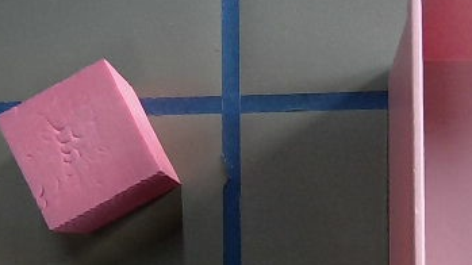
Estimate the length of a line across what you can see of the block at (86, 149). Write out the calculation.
Real size ~ 7.6 cm
Endpoints: (54, 85), (120, 217)
Apparent size = sqrt((120 - 54)**2 + (217 - 85)**2) = 148 px
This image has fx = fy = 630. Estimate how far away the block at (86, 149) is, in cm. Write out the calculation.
Distance from the camera = focal length * real size / apparent size = 630 * 7.6 / 148 = 32.4 cm
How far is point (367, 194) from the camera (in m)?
0.34
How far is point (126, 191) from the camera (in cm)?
29.8
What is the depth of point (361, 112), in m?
0.35
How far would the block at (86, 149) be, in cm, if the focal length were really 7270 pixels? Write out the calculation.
Distance from the camera = focal length * real size / apparent size = 7270 * 7.6 / 148 = 373.3 cm
